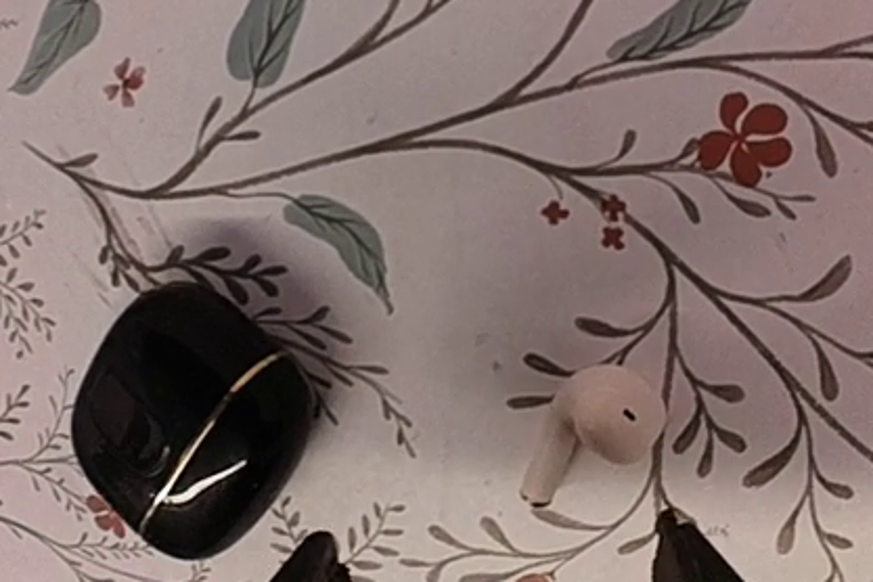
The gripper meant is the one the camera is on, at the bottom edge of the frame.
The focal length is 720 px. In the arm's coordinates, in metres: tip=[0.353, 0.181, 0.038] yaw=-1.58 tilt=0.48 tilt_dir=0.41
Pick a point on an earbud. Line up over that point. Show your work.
Earbud: at (606, 409)
Where the gripper would land: (532, 483)
Error right in the picture ~ 0.013 m
Error up in the picture ~ 0.016 m
Picture right, in the arm's axes = (cos(yaw), sin(yaw)) = (cos(-1.58), sin(-1.58)) = (-0.009, -1.000)
Picture up, in the arm's axes = (-sin(yaw), cos(yaw)) = (1.000, -0.009)
Move = error right * picture right + error up * picture up = 0.013 * (-0.009, -1.000) + 0.016 * (1.000, -0.009) = (0.016, -0.013) m
Target = tip + move = (0.353, 0.181) + (0.016, -0.013) = (0.369, 0.168) m
Distance to move = sqrt(0.016**2 + (-0.013)**2) = 0.021 m
Already lined up (within 0.02 m)? 0.021 >= 0.02, so no
